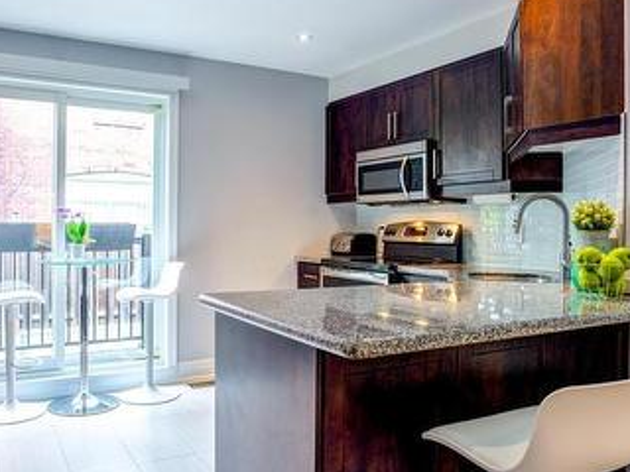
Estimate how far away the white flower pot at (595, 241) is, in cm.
221.5
